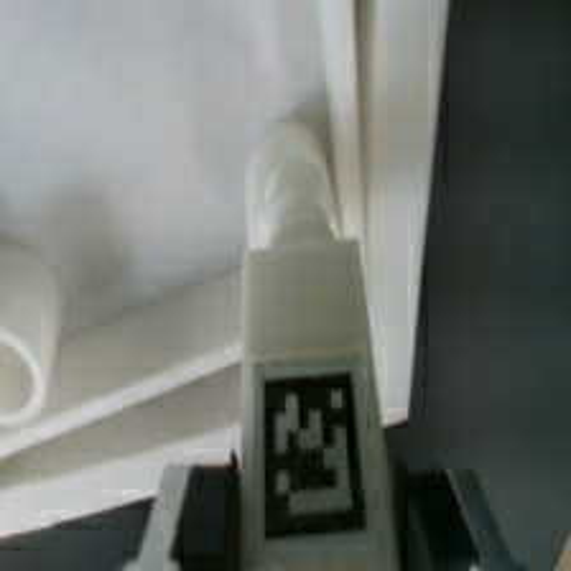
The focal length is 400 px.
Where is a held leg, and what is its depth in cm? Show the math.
Position in the image: (312, 358)
Opposite edges: (243, 346), (370, 346)
Size in the image = 370 - 243 = 127 px
Physical size ≈ 2.9 cm
Distance from the camera = focal length * physical size / size in the image = 400 * 2.9 / 127 = 9.1 cm
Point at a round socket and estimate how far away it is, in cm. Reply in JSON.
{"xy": [294, 184], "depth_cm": 11.5}
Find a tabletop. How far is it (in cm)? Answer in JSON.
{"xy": [154, 154], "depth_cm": 15.5}
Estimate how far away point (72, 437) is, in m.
0.184
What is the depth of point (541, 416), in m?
0.260
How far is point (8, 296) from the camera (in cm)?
15.7
